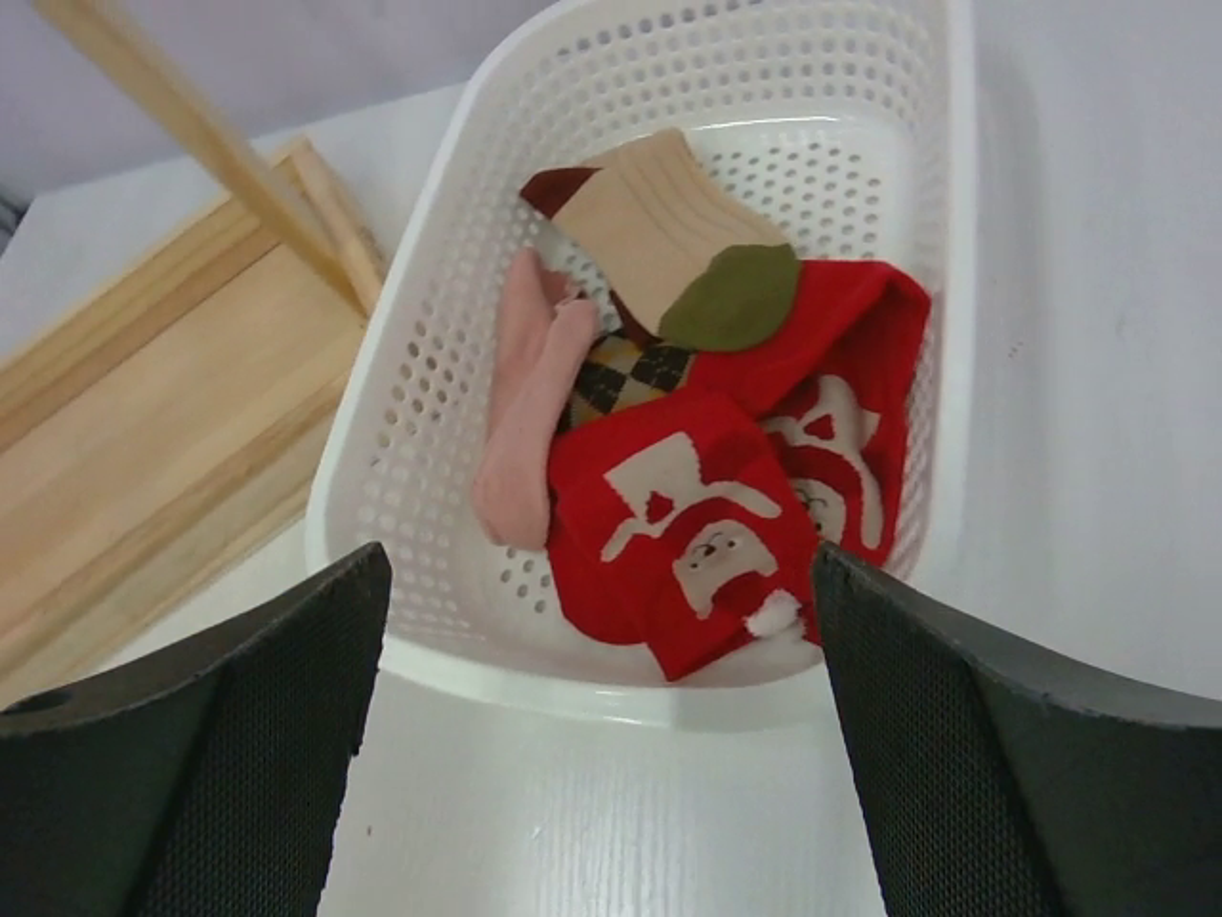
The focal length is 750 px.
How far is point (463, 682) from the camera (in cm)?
24.0
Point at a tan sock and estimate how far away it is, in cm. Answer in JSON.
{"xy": [669, 237], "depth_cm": 36.7}
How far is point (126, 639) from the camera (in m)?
0.411
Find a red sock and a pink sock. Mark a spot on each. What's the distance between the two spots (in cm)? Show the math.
Red sock: at (688, 518), depth ≈ 27.8 cm
Pink sock: at (518, 423), depth ≈ 32.8 cm
Difference across the image ≈ 7.9 cm
Depth difference = 32.8 − 27.8 = 5.0 cm
Straight-line distance = √(difference across the image² + depth difference²) = √(7.9² + 5.0²) = 9.3 cm
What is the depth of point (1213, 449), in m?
0.271
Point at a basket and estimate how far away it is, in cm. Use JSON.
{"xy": [365, 480], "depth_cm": 31.4}
